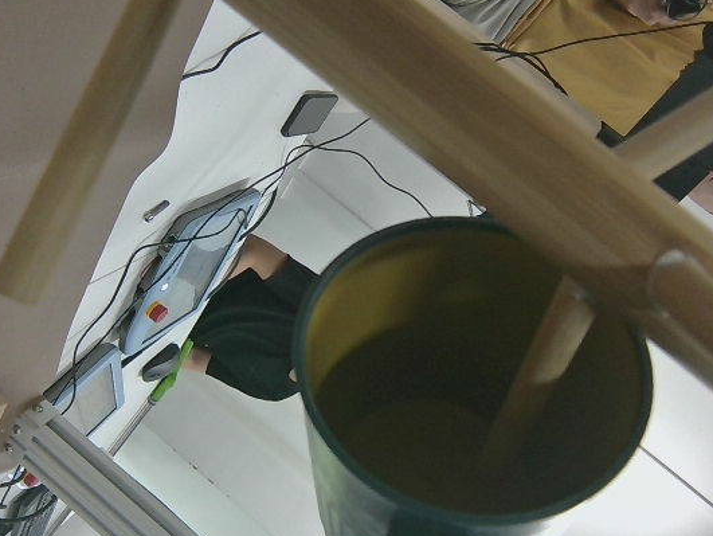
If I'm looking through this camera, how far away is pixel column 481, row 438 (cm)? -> Roughly 19.5 centimeters.
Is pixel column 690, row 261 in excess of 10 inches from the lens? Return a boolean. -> false
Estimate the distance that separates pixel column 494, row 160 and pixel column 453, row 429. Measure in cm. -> It's about 10.4 centimeters.
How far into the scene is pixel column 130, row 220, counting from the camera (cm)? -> The depth is 77.2 centimeters.
